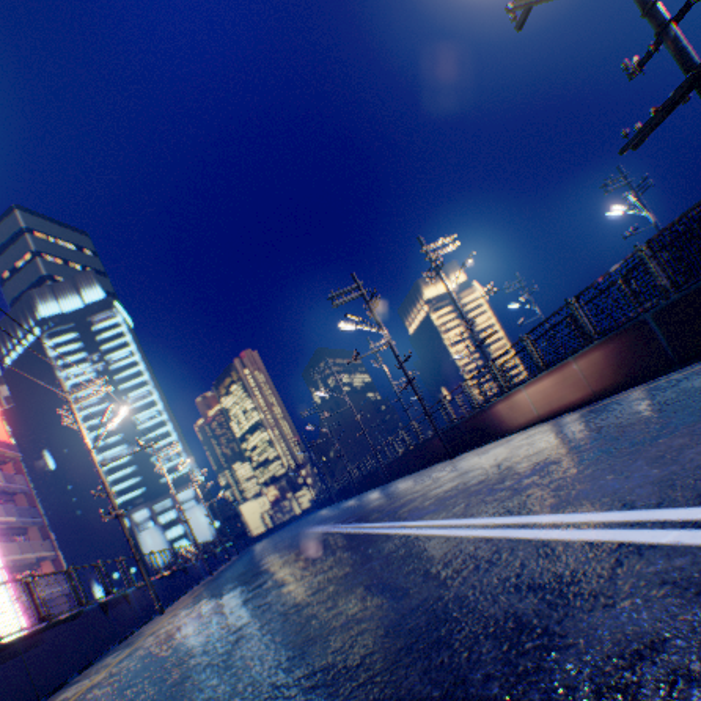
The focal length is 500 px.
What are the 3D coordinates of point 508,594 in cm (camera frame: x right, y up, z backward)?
(90, -140, -270)

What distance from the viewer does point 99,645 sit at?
12.7 meters

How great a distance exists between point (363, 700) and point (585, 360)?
12.3m

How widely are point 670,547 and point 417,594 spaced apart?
74.5 inches

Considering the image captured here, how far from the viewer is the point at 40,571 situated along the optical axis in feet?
136

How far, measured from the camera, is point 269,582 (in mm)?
9713

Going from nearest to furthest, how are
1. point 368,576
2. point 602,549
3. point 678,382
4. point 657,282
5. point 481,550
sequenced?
point 602,549 → point 481,550 → point 368,576 → point 678,382 → point 657,282

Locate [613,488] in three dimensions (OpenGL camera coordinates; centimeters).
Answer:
(207, -110, -384)

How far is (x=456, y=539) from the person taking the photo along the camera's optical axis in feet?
15.8

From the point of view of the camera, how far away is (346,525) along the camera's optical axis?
1445 cm

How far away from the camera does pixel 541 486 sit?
17.6ft

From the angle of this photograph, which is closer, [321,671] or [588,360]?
[321,671]

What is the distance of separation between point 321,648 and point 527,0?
8.95 metres

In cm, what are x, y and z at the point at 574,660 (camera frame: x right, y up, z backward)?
(83, -116, -173)

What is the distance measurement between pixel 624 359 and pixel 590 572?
35.1ft

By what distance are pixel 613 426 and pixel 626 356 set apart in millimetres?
5404

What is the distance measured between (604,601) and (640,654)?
52cm

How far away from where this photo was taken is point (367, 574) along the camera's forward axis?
5378 millimetres

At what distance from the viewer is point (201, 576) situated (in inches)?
1247

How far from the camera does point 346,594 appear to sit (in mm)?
4847

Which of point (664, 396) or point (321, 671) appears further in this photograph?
point (664, 396)

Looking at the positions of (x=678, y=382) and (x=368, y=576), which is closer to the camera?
(x=368, y=576)

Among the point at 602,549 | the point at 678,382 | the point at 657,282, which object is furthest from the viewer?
the point at 657,282
